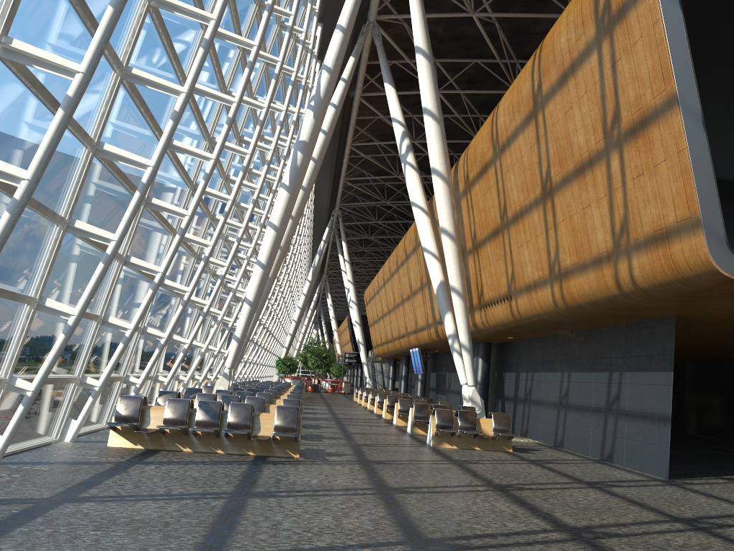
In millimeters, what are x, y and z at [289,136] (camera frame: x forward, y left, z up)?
(20280, 2389, 4257)

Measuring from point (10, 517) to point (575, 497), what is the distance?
7.00 metres

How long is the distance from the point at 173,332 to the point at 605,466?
446 inches

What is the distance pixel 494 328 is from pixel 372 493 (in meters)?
10.7

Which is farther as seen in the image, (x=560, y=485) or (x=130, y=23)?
(x=560, y=485)

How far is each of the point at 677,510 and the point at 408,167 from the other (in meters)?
16.0

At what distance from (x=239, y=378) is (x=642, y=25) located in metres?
29.4

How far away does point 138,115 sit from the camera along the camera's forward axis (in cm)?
1022

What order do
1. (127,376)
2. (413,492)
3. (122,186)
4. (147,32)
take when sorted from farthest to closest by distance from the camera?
(127,376), (122,186), (147,32), (413,492)

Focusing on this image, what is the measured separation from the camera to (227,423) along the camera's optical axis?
10813 millimetres

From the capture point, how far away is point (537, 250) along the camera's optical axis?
44.6 feet

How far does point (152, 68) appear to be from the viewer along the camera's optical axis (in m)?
10.2

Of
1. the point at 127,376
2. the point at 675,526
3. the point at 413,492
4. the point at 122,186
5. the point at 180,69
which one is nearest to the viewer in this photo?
the point at 675,526

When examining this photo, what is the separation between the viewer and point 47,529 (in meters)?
5.18

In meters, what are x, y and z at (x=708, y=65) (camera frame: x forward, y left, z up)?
(13.60, -7.02, 4.27)

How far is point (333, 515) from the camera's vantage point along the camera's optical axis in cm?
648

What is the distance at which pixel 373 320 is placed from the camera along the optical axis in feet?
147

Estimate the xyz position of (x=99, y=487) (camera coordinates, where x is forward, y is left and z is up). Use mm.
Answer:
(7091, 3078, -2426)

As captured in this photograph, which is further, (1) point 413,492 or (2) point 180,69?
(2) point 180,69

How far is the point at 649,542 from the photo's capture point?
6.23m

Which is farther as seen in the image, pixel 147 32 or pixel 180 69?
pixel 180 69

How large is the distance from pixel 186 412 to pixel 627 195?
800 centimetres

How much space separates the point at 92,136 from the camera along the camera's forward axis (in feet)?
28.9
